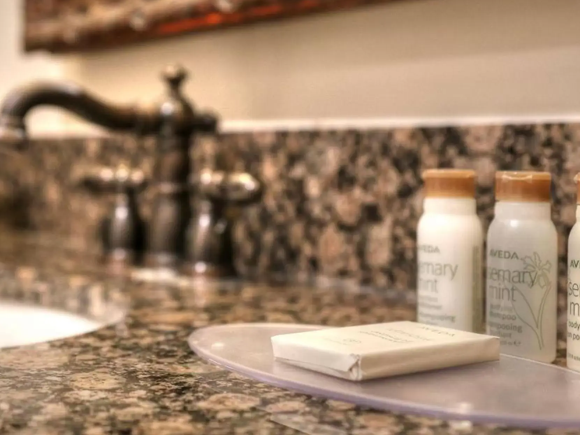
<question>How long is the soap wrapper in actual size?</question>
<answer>~0.074 m</answer>
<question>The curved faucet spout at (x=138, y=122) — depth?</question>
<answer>~0.724 m</answer>
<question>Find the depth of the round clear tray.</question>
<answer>~0.476 m</answer>
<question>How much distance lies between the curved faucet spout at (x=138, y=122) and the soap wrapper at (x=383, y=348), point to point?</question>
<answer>~0.263 m</answer>
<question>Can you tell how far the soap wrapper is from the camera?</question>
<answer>~0.483 m</answer>
